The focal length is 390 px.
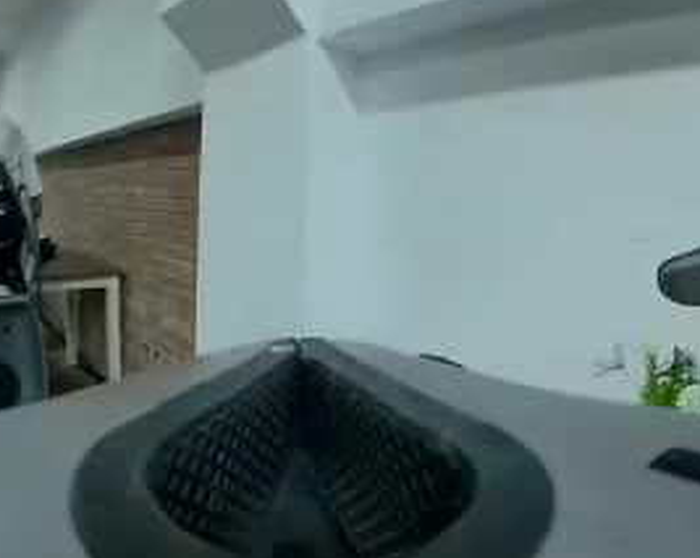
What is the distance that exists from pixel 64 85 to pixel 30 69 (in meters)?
1.427

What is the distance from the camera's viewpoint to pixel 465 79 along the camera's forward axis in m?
0.754

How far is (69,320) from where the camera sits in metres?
2.435

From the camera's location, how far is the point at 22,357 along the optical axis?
1178 millimetres

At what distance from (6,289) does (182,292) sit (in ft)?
2.161

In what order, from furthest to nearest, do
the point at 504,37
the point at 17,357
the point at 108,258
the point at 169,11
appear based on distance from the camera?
the point at 108,258, the point at 17,357, the point at 169,11, the point at 504,37

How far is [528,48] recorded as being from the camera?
2.183 ft

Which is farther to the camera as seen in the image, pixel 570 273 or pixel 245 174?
pixel 245 174

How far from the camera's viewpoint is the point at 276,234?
88.5cm

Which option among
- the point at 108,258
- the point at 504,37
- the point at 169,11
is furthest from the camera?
the point at 108,258

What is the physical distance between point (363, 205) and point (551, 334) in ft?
1.626

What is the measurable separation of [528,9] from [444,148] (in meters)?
0.332

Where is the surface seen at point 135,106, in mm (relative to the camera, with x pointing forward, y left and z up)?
(1381, 893, 679)

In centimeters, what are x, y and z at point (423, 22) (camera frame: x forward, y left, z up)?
(69.3, -16.6, 50.9)

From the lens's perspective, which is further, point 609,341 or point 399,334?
point 399,334

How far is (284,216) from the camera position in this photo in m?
0.862

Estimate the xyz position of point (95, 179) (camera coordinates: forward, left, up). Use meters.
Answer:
(1.993, 1.484, 0.511)

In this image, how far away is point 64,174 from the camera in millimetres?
2348

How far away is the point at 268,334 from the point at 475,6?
83.2cm

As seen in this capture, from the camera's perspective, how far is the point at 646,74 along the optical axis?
0.564 meters

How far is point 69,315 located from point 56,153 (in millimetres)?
1197

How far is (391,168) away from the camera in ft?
2.950

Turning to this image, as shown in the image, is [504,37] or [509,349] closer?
[504,37]
